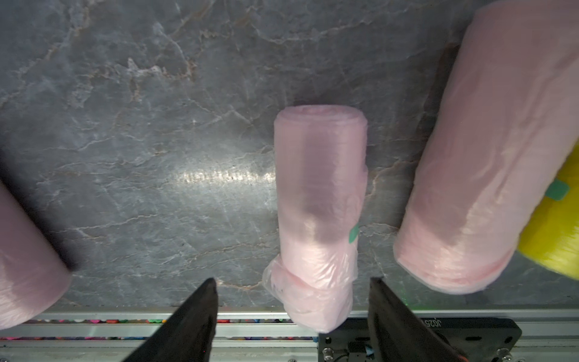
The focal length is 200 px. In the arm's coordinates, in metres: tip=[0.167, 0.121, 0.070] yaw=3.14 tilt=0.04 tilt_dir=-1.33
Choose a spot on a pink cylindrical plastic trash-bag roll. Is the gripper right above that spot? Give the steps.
Pink cylindrical plastic trash-bag roll: pixel (310, 275)
Spot straight below the gripper: (292, 254)
Error right in the image ≈ 0.011 m
Error up in the image ≈ -0.013 m
Image right, in the arm's axes = (cos(yaw), sin(yaw)) = (cos(3.14), sin(3.14)) = (-1.000, 0.002)
Image up, in the arm's axes = (-sin(yaw), cos(yaw)) = (-0.002, -1.000)
Move = error right × image right + error up × image up = 0.011 × (-1.000, 0.002) + (-0.013) × (-0.002, -1.000) = (-0.011, 0.013) m
Goal = tip + move = (0.167, 0.121) + (-0.011, 0.013) = (0.156, 0.134) m
Distance to move = √((-0.011)² + 0.013²) = 0.017 m
Lined up (within 0.02 m)? 0.017 < 0.02, so yes
